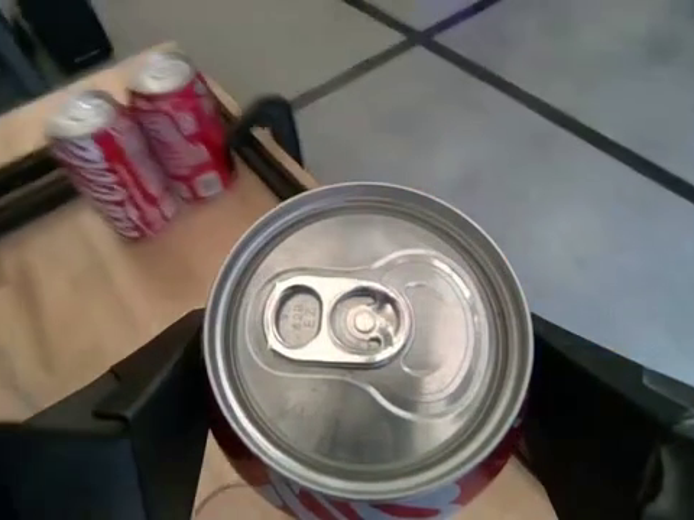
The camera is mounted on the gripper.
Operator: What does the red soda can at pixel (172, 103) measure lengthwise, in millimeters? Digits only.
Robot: 121
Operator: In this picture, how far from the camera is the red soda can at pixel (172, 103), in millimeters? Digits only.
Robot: 346
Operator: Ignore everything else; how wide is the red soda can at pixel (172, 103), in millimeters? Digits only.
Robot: 59
